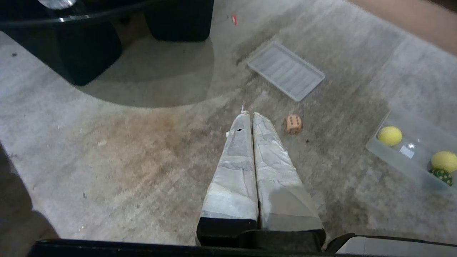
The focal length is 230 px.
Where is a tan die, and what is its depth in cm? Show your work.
Pixel: (293, 124)
Edges: (293, 114), (293, 134)
Apparent size = 134 − 114 = 20 px
Real size ≈ 7.0 cm
Depth = focal length × real size ÷ apparent size = 230 × 7.0 ÷ 20 = 80.5 cm
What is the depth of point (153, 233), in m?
0.656
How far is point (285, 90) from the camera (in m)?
0.897
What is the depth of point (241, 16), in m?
1.105
